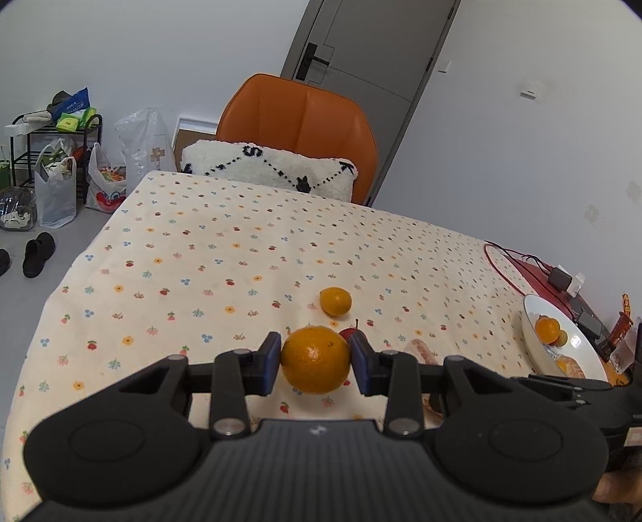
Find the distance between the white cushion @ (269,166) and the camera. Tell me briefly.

Roughly 679 mm.

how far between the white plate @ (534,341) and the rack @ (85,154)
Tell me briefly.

I get 1919 mm.

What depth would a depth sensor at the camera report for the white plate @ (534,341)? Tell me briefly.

278 mm from the camera.

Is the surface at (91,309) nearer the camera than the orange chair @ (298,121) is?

yes

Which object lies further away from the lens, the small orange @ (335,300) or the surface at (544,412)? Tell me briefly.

The small orange @ (335,300) is deeper.

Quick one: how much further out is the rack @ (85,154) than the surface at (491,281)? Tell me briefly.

The rack @ (85,154) is farther by 733 mm.

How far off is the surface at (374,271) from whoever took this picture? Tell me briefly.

About 334 mm from the camera.

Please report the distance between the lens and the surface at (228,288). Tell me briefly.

About 234 mm from the camera.

